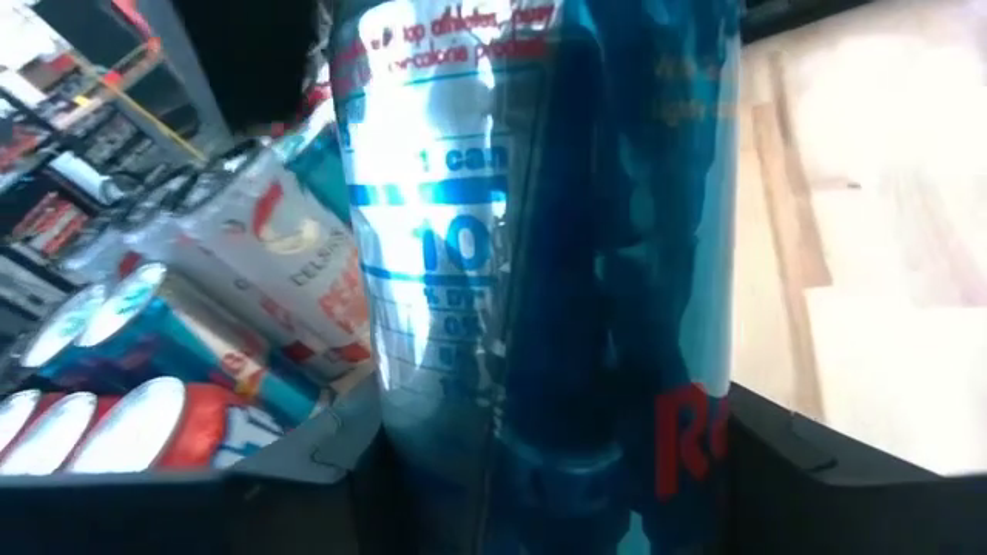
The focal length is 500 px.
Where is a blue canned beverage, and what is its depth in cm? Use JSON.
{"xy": [535, 113], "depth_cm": 5.3}
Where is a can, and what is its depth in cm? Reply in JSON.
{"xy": [179, 426], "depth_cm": 17.7}
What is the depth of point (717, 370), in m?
0.064
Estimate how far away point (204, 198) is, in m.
0.230
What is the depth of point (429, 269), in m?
0.060
